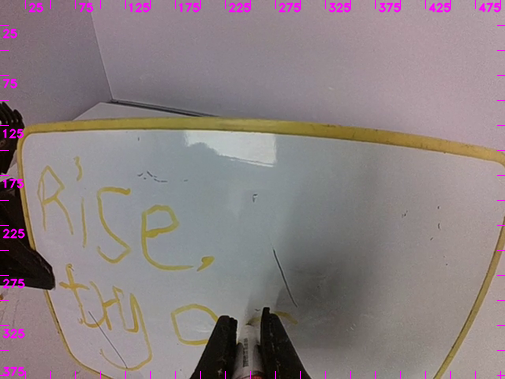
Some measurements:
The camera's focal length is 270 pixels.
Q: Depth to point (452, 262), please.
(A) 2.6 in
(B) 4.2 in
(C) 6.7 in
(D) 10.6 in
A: (B)
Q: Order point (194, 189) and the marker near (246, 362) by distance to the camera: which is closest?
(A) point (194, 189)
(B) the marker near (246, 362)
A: (B)
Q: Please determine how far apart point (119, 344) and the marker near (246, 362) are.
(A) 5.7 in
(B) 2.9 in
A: (A)
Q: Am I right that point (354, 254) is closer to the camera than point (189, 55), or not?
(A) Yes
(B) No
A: (A)
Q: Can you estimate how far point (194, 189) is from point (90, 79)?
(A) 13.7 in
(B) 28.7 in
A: (B)
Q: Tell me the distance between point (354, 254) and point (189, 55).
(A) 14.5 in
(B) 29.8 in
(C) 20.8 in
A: (C)
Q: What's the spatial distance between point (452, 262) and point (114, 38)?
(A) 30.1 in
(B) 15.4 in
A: (A)
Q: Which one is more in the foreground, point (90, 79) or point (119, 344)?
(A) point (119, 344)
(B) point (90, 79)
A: (A)
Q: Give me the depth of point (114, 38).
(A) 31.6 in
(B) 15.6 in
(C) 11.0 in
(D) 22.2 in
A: (D)
